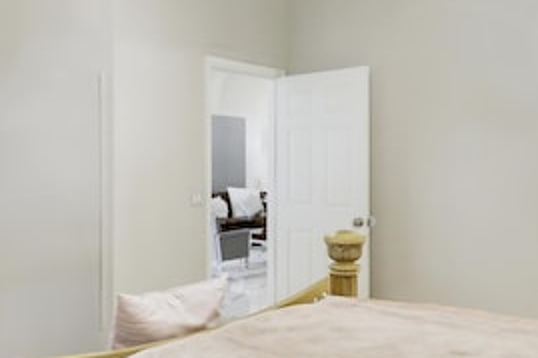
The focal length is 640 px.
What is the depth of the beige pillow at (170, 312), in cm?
222.9
